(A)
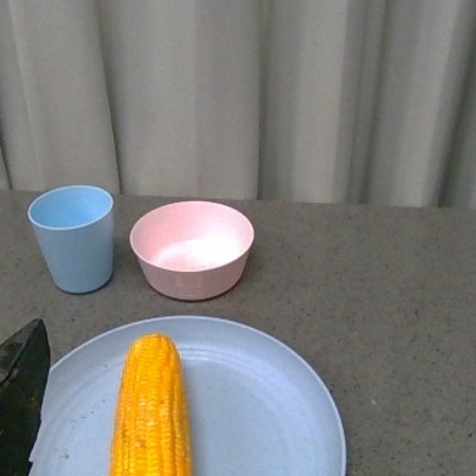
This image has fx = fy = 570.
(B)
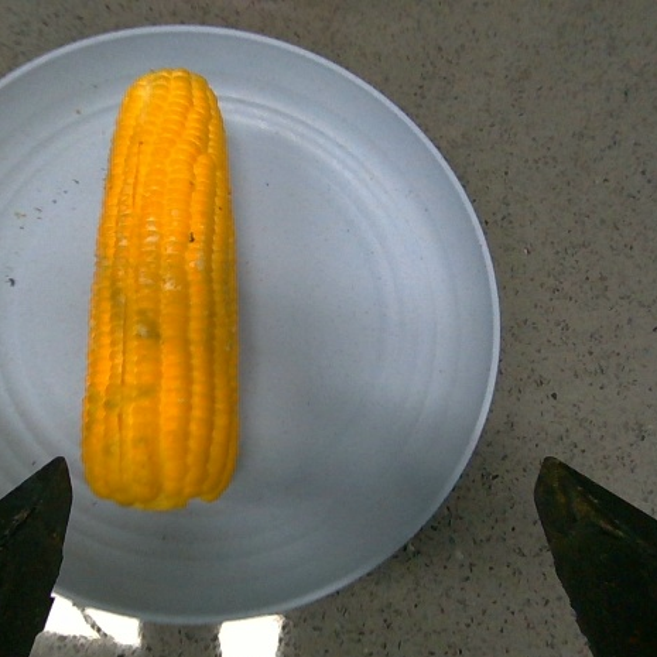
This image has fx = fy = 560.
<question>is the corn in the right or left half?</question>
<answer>left</answer>
